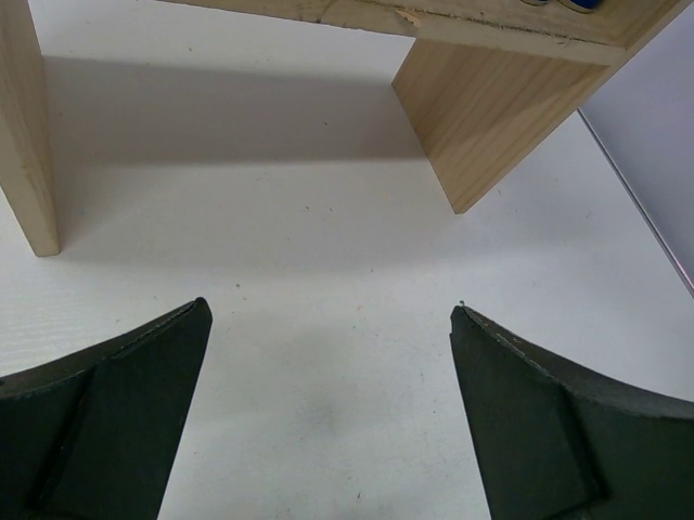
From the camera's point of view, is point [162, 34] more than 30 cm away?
Yep
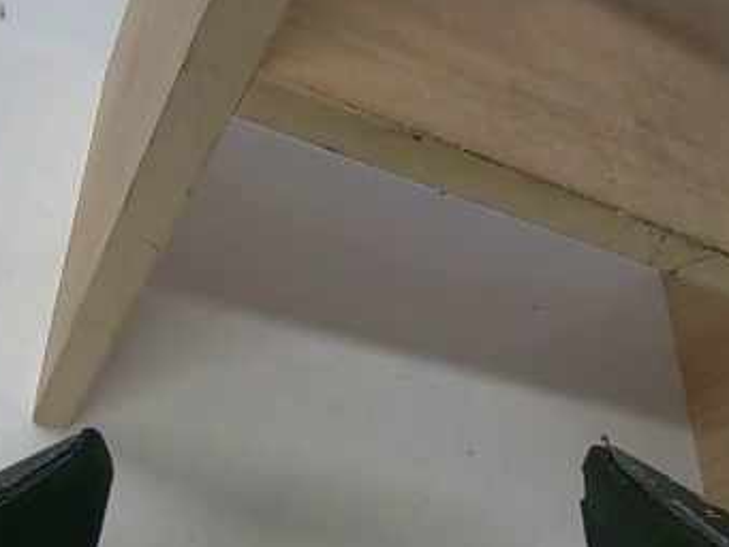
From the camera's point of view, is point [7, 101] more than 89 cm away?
Nope
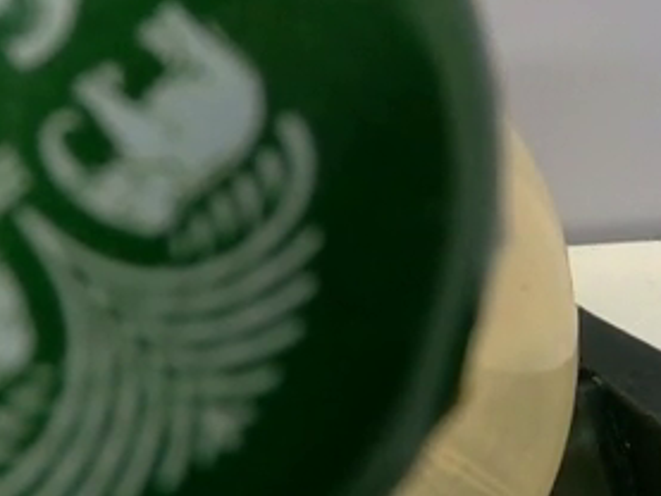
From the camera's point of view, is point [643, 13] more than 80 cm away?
Nope
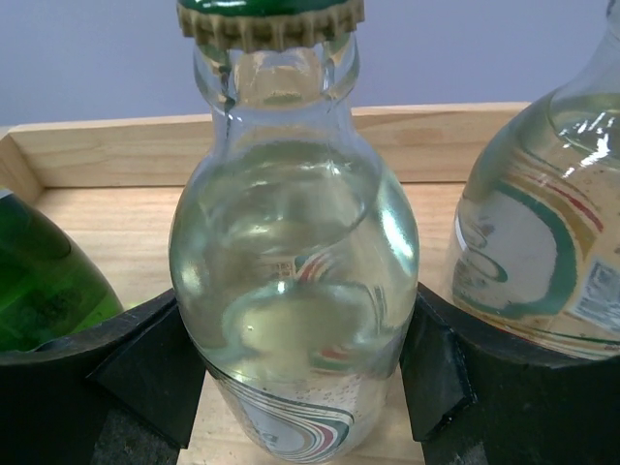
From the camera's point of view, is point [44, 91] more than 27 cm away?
Yep
